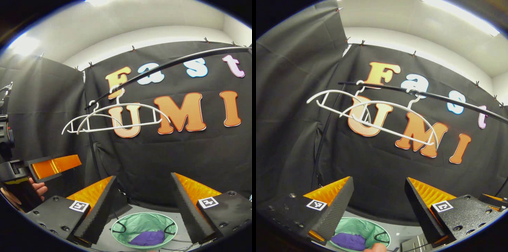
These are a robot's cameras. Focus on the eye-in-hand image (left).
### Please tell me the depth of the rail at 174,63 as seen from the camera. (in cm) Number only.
23.9

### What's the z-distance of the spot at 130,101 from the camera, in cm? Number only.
96.5

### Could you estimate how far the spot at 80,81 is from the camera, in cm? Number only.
131.2

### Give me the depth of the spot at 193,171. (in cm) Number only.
67.9

